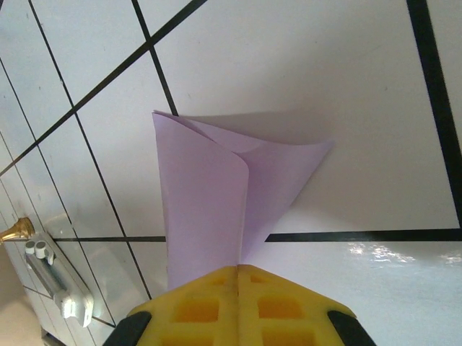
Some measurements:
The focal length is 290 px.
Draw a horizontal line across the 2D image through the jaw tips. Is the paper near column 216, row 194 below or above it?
Above.

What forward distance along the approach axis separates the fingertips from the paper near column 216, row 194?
4.9 centimetres.

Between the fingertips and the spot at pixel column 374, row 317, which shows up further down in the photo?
The spot at pixel column 374, row 317.

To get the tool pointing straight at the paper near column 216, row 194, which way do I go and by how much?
0.9 centimetres left, 0.4 centimetres up.

